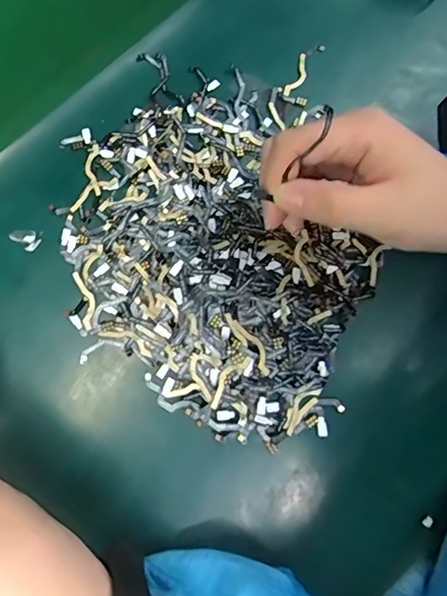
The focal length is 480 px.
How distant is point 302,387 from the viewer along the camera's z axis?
32.1 centimetres

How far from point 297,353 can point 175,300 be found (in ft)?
0.27

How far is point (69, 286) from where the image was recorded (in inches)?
11.98

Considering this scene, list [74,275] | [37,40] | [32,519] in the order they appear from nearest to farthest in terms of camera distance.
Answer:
1. [32,519]
2. [74,275]
3. [37,40]

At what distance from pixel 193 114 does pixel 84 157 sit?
0.273 ft

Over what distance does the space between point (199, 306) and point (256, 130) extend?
0.433ft

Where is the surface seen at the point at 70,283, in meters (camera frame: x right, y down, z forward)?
(-0.101, -0.011, 0.304)

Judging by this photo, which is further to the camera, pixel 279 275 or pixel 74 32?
pixel 74 32

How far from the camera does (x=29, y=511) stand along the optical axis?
8.44 inches

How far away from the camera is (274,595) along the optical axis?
27.5 cm

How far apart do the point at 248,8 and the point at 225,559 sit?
36.0 cm

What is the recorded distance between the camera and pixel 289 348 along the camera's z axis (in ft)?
1.04

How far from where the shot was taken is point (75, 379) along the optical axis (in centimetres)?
30.5

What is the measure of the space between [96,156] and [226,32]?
0.452ft

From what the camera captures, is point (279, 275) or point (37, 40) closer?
point (279, 275)

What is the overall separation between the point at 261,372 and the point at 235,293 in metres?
0.05

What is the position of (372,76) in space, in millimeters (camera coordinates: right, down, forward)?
(109, -167, 352)

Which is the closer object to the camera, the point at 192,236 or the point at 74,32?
the point at 192,236

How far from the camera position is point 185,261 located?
1.023 feet

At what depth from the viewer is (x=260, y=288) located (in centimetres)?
31.2

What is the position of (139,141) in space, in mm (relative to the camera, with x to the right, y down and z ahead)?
(-60, -111, 319)

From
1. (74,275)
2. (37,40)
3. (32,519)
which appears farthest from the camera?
(37,40)

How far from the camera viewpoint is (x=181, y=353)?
12.12 inches
